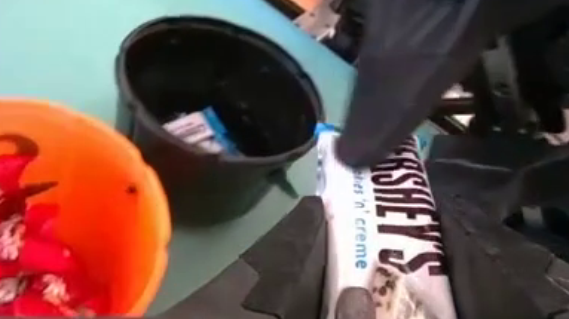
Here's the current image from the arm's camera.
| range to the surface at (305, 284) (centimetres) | 7.7 |
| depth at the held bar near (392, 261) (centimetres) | 10.0 |
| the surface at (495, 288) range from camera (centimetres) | 7.3 |
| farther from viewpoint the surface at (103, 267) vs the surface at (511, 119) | surface at (103, 267) |
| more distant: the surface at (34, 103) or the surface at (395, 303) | surface at (34, 103) |
